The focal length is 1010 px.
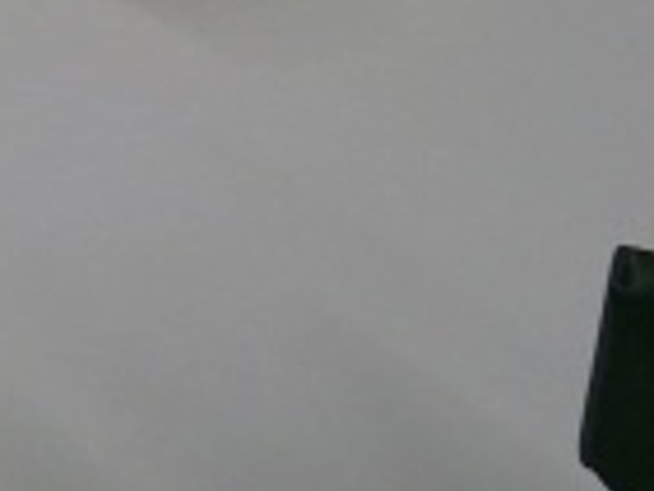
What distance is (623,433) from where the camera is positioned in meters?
0.099

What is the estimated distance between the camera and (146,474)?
181mm

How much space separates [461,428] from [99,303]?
0.075 m

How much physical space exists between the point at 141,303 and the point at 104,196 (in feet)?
0.109

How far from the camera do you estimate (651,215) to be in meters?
0.241

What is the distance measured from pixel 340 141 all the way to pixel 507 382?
7.4 cm

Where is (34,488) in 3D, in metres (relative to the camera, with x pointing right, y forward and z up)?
(-0.052, 0.176, -0.044)

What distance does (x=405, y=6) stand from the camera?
0.954 ft

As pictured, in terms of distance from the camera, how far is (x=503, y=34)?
285 millimetres

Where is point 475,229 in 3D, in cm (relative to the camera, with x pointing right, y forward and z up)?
(3.1, 23.3, 0.4)

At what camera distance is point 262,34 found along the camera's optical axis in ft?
0.907

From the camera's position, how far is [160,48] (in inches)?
10.58

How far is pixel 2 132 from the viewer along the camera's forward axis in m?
0.241

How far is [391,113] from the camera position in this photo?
258 millimetres

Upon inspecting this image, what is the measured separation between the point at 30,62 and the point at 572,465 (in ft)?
0.538

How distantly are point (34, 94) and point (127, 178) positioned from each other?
0.040 meters

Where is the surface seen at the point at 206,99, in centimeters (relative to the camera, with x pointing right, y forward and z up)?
(-3.1, 25.6, 3.7)
